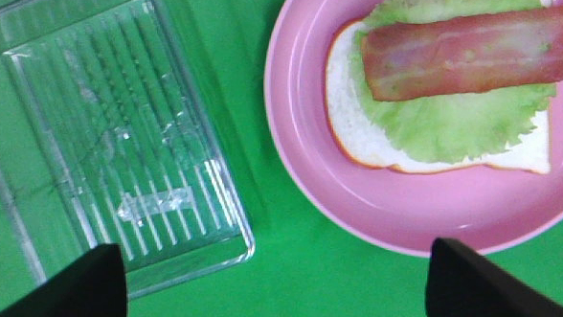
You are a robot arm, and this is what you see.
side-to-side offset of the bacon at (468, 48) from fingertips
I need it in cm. 11.4 centimetres to the right
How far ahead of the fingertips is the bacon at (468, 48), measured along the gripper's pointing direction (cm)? 17.5 centimetres
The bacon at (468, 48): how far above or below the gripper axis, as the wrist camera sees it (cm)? 3.0 centimetres up
